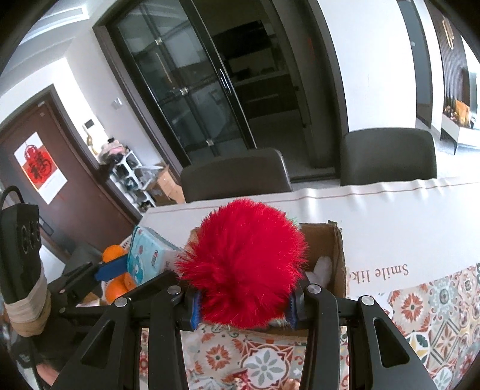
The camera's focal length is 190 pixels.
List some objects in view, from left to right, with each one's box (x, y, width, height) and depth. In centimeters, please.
1. blue tissue pack: [127, 226, 54, 60]; 13.3 cm
2. cardboard box: [147, 166, 38, 40]; 164.4 cm
3. dark gray chair: [181, 148, 111, 54]; 52.3 cm
4. cardboard box: [257, 221, 90, 116]; 24.3 cm

